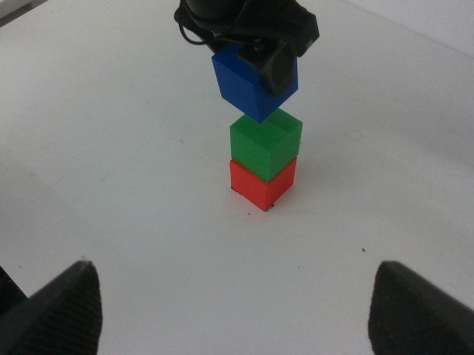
**Question:** For this frame, decide whether the end effector is aligned with the green cube located at <265, 142> to within 1.7 inches.
**Answer:** No.

**Question:** is the blue cube located at <245, 93> more right than the gripper fingers
**Answer:** Yes.

**Question:** By how much should the gripper move forward to bring its tips level with the red cube located at <263, 192> (inches)?
**Answer:** 12.7 inches.

**Question:** What's the along-axis gap between the gripper tips and the blue cube located at <245, 93> (inches)?
**Answer:** 9.9 inches.

**Question:** From the wrist camera, does the red cube located at <263, 192> show up left or right of the gripper?
**Answer:** Right.

